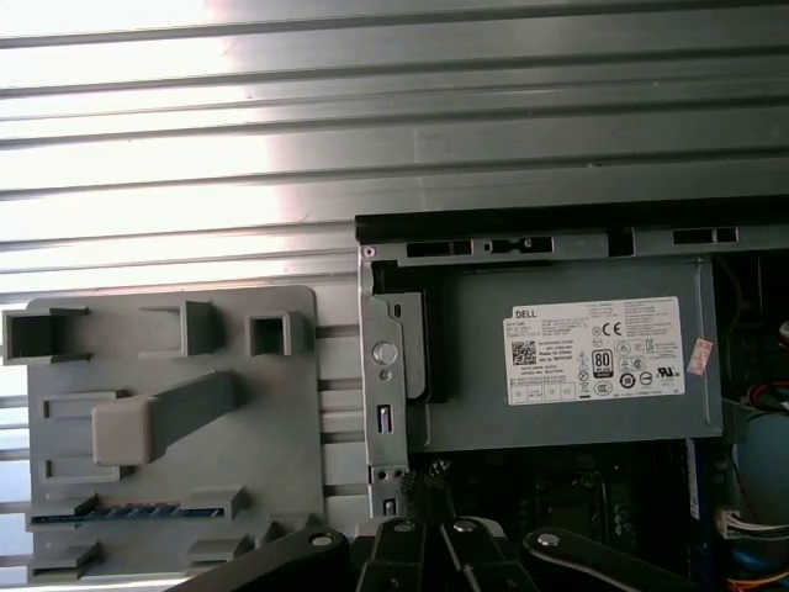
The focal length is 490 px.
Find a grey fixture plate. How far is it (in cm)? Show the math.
Pixel: (297, 432)
Opposite edges: (29, 441), (320, 422)
Apparent size = √((320 - 29)² + (441 - 422)²) = 292 px
Actual size ≈ 21.9 cm
Depth = focal length · actual size / apparent size = 490 · 21.9 / 292 = 36.8 cm
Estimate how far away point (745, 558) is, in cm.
31.9
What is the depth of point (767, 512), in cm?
34.8
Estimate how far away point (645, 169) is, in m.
0.37
